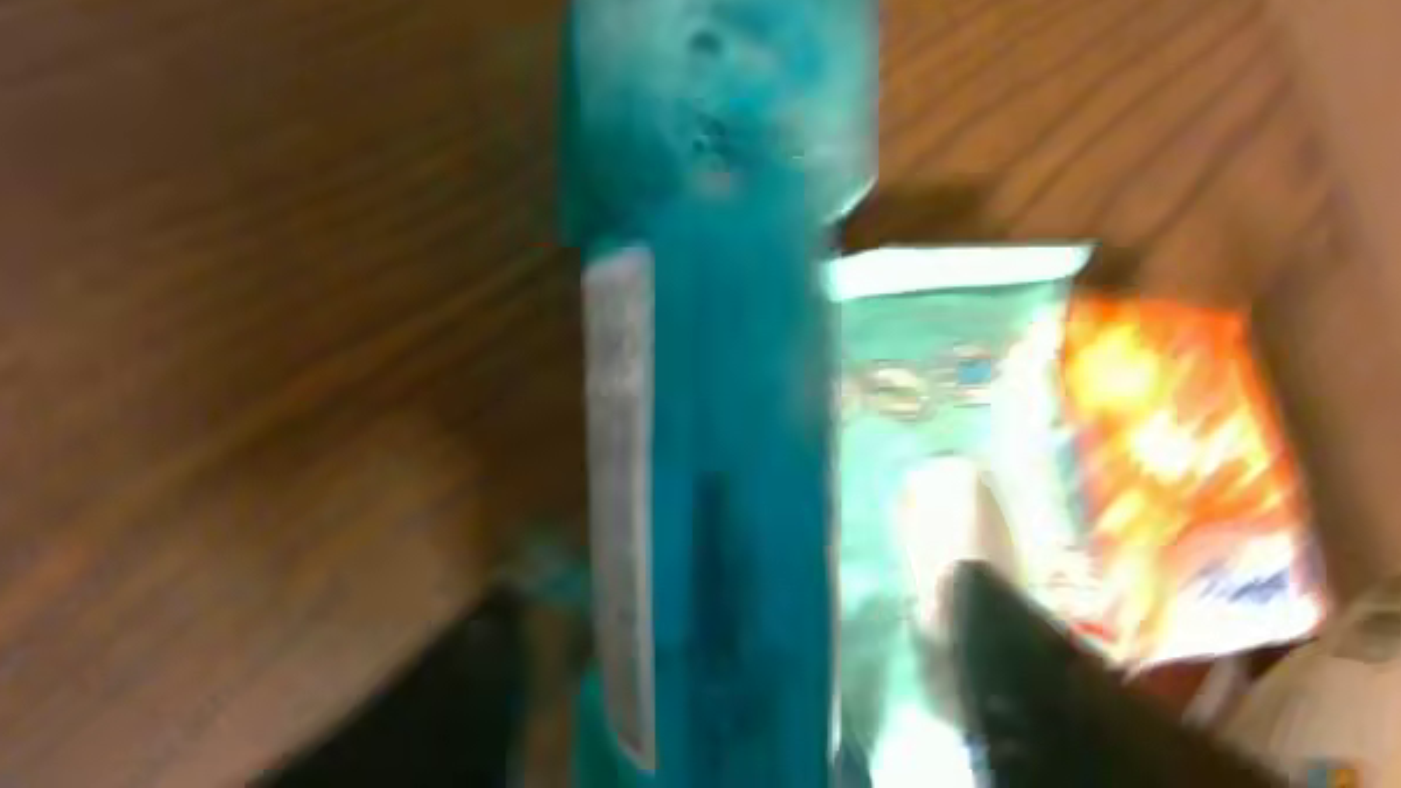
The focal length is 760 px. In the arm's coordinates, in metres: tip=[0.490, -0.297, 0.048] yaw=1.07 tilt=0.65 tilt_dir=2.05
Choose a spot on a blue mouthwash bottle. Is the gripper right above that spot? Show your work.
Blue mouthwash bottle: at (721, 38)
Going straight down, the gripper lands at: (610, 571)
Gap right in the picture ≈ -0.008 m (as if seen from straight overhead; perspective puts the point's pixel right of the landing spot)
Gap up in the picture ≈ 0.070 m
Picture right, in the arm's axes = (cos(yaw), sin(yaw)) = (cos(1.07), sin(1.07)) = (0.480, 0.877)
Picture up, in the arm's axes = (-sin(yaw), cos(yaw)) = (-0.877, 0.480)
Move = gap right × picture right + gap up × picture up = -0.008 × (0.480, 0.877) + 0.070 × (-0.877, 0.480) = (-0.065, 0.027) m
New position = tip + move = (0.490, -0.297) + (-0.065, 0.027) = (0.425, -0.270) m
Distance to move = √((-0.065)² + 0.027²) = 0.070 m
Lined up (within 0.02 m)? 0.070 ≥ 0.02, so no
